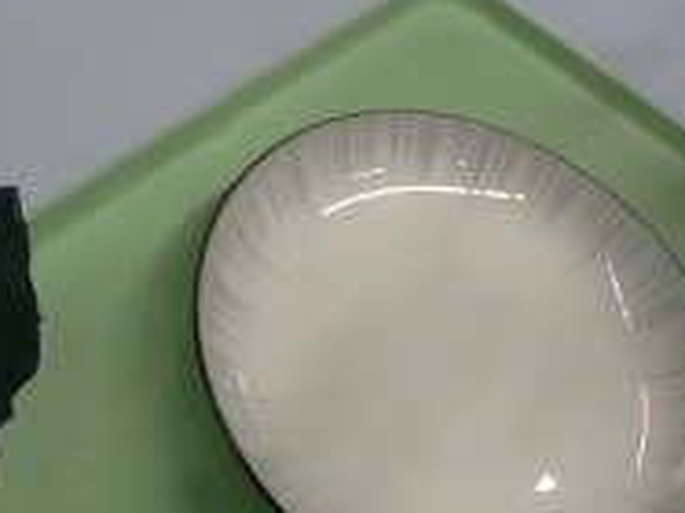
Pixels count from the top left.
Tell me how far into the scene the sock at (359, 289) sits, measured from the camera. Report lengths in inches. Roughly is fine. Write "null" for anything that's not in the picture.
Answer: null
Point (181, 97) — depth? Report lengths in inches. Roughly is fine.
Answer: Roughly 13 inches
